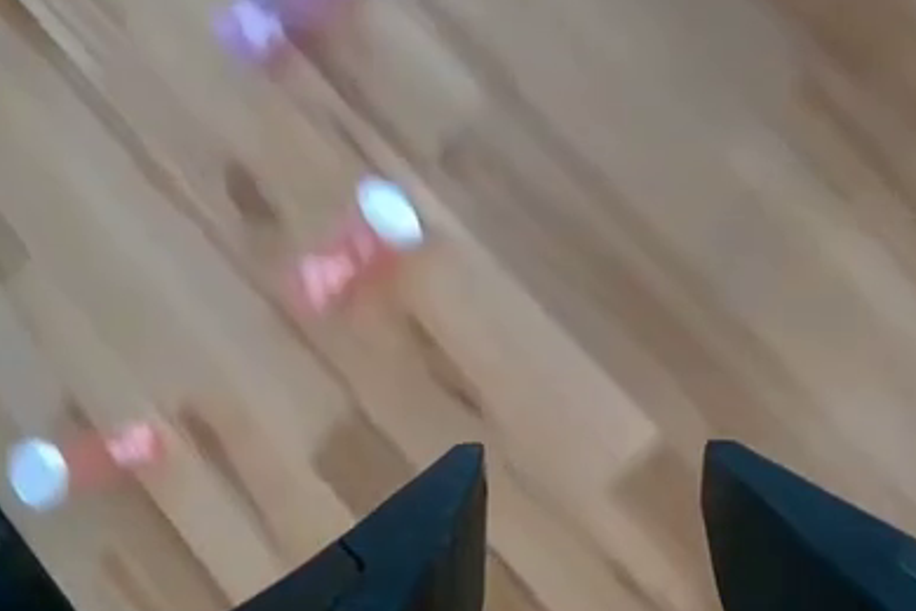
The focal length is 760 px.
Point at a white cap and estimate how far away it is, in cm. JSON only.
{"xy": [36, 459], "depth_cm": 41.2}
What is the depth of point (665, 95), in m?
0.278
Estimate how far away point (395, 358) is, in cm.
33.0
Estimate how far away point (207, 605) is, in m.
0.383
